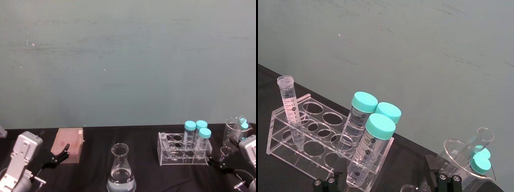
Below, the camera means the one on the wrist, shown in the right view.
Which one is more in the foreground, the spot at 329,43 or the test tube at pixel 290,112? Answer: Looks like the test tube at pixel 290,112.
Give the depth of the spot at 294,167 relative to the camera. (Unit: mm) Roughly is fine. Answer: The spot at 294,167 sits about 287 mm away.
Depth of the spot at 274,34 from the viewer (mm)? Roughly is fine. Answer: Estimated at 802 mm.
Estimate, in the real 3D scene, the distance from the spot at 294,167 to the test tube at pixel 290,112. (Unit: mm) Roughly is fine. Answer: That's roughly 102 mm.
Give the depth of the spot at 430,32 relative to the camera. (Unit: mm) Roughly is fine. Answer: That's 655 mm.
